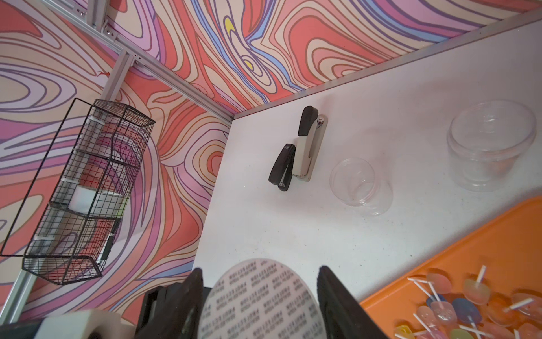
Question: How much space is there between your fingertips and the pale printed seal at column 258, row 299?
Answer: about 1.8 centimetres

